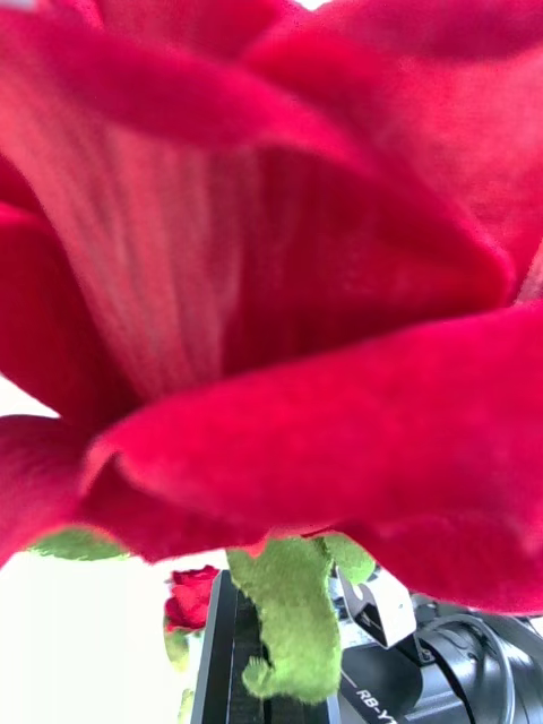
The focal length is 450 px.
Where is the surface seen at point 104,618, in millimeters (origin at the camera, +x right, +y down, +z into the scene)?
(-183, 285, 488)

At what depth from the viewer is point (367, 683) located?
28.1 centimetres

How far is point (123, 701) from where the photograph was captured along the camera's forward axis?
18.16 inches

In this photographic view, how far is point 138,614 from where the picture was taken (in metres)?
0.519

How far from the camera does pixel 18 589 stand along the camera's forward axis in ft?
1.396

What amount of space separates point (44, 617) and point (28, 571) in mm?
47

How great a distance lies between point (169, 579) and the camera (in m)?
0.567

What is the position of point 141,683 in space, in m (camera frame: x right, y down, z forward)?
(-0.140, 0.356, 0.485)

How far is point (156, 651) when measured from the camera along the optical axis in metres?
0.518

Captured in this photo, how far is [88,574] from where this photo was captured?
496mm

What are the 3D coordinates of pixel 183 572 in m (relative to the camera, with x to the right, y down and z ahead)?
(-0.111, 0.274, 0.573)

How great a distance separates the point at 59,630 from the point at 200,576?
0.589ft

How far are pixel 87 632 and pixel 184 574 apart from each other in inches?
5.41

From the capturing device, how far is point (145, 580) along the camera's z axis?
1.798 feet

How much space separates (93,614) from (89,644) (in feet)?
0.091

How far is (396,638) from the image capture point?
0.249 metres
